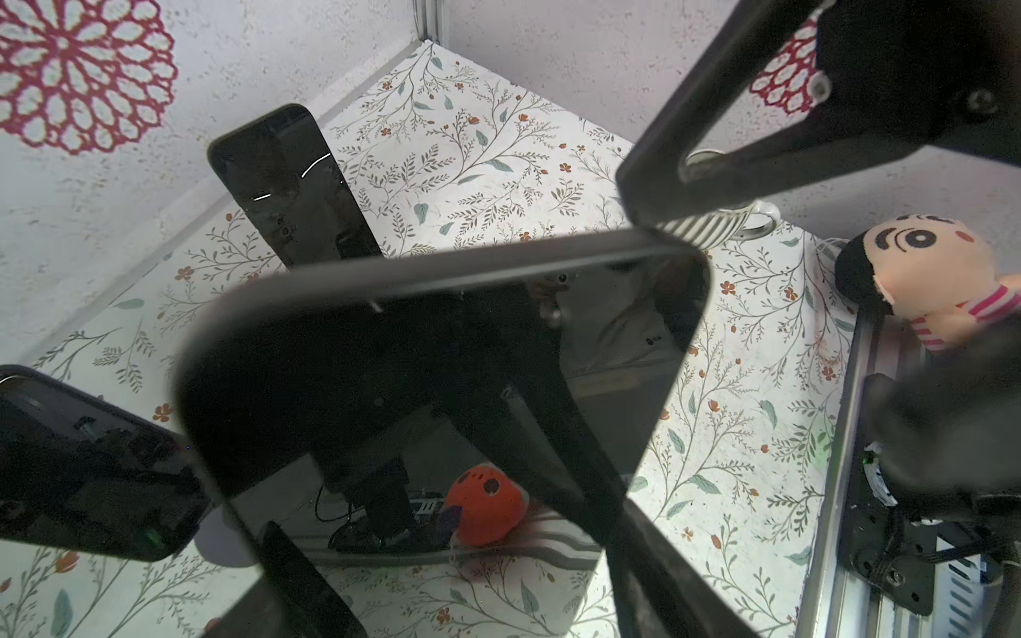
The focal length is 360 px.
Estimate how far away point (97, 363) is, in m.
0.36
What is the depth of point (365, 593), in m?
0.08
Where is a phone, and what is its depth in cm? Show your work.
Location: (271, 160)
Endpoints: (250, 221), (341, 174)
Size in the image = sqrt((341 - 250)^2 + (221 - 174)^2) = 102 px
Physical size ≈ 7.0 cm
Depth = focal length * physical size / size in the image = 360 * 7.0 / 102 = 24.7 cm
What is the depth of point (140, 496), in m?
0.23
